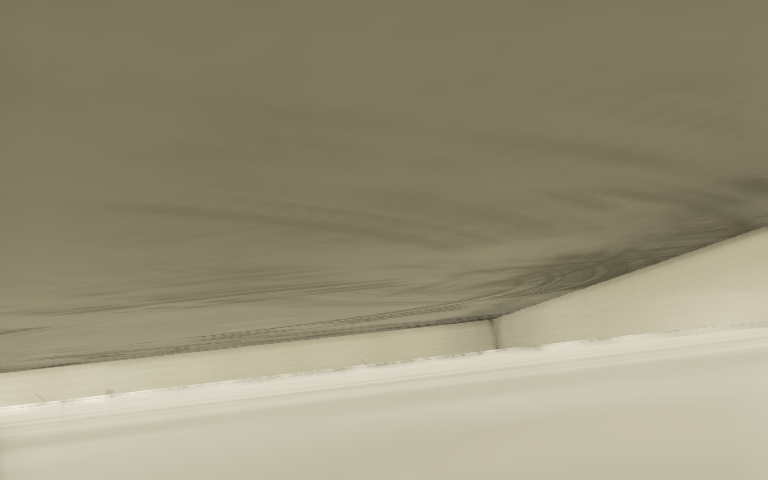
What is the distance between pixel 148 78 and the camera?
0.584 feet

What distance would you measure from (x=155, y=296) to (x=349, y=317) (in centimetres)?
63.8

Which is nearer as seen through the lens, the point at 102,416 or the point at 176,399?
the point at 102,416

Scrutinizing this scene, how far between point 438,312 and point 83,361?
5.233 feet

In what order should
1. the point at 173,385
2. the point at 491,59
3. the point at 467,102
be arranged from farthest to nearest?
the point at 173,385
the point at 467,102
the point at 491,59

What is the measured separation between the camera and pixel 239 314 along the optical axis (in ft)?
2.853

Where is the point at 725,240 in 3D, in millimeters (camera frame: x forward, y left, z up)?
(676, -647, -1)

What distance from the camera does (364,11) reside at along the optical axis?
0.157m

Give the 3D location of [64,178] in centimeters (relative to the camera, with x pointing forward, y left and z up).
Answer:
(25.1, 22.5, 4.3)

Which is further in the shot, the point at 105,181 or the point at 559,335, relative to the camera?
the point at 559,335

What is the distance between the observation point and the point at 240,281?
573mm

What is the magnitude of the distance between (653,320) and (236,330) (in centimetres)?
116.9

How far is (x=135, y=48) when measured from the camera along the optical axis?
16.1 cm

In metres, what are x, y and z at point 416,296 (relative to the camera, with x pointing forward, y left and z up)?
(0.907, -0.083, -0.144)

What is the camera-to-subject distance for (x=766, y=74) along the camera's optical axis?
0.228m

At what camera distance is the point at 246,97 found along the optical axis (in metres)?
0.197

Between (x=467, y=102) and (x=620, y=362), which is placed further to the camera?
(x=467, y=102)

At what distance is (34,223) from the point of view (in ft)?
1.015

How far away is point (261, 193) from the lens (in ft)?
0.995

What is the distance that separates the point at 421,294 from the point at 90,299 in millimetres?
648

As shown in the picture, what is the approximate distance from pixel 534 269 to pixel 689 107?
52.5 centimetres

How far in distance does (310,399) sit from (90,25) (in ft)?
0.582

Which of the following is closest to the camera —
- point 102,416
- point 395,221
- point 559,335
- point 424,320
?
point 102,416
